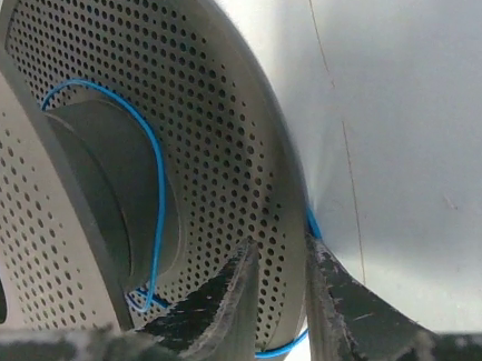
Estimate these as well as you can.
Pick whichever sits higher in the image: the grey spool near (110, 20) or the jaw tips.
the grey spool near (110, 20)
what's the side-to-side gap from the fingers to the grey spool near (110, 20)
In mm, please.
61mm left
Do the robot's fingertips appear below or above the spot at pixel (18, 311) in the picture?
above
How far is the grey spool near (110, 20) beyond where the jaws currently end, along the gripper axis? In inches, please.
about 2.9in
